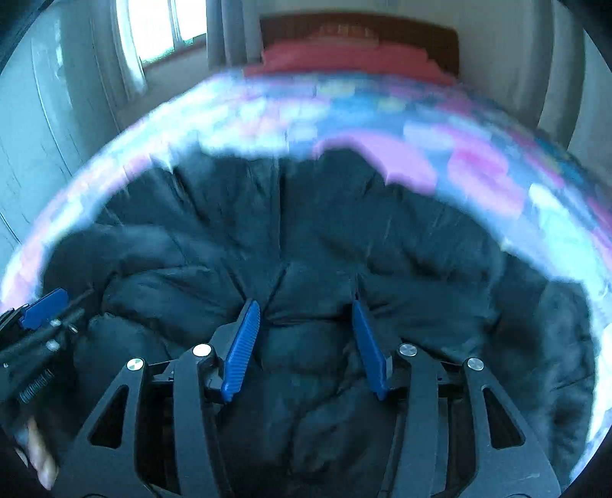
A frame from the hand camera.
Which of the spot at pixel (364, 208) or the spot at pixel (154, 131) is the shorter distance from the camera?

the spot at pixel (364, 208)

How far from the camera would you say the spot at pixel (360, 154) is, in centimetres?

about 18.9 cm

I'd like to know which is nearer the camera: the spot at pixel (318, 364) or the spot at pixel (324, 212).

the spot at pixel (318, 364)

